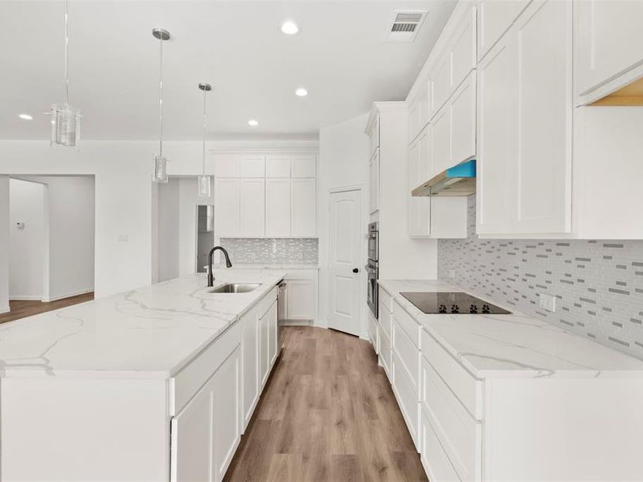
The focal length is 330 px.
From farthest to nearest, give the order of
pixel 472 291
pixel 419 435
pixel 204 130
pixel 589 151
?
pixel 204 130 → pixel 472 291 → pixel 419 435 → pixel 589 151

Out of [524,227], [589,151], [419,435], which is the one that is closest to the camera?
[589,151]

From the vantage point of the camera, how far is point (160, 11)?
7.95ft

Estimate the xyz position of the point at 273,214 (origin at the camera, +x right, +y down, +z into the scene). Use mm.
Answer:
(-777, -428, 5391)

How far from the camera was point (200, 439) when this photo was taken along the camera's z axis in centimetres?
134

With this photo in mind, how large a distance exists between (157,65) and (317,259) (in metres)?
3.53

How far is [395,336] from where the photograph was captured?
101 inches

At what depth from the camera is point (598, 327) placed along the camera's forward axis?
4.50ft

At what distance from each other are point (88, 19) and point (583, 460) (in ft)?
12.7

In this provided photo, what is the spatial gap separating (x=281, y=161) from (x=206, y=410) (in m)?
4.42

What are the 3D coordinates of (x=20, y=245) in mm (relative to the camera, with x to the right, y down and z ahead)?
(-6113, 90, 6790)

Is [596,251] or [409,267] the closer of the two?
[596,251]

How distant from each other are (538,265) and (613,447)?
0.96 meters

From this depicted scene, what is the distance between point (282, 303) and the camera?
11.6ft

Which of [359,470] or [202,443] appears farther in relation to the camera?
[359,470]

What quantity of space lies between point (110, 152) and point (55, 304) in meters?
3.24

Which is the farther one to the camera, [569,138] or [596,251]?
[596,251]

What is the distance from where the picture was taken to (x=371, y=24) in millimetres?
2530

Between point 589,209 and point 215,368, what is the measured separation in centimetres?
160

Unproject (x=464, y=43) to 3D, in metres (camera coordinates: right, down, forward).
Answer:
(0.84, -1.16, 1.91)

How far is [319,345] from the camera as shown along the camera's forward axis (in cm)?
417

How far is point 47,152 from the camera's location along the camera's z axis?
225 inches

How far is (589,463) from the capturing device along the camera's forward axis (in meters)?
1.08
